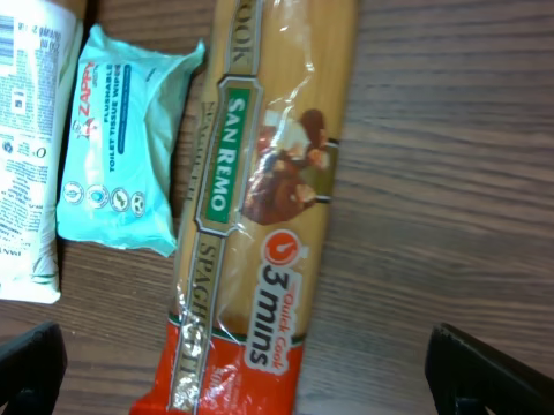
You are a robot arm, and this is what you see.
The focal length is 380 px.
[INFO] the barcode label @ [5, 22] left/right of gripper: Left.
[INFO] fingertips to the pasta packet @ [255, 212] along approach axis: 3.7 in.
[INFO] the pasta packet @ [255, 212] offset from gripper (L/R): Right 0.2 in.
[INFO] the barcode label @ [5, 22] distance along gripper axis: 6.1 in.
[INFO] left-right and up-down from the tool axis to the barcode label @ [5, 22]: Left 5.2 in, then up 3.1 in.
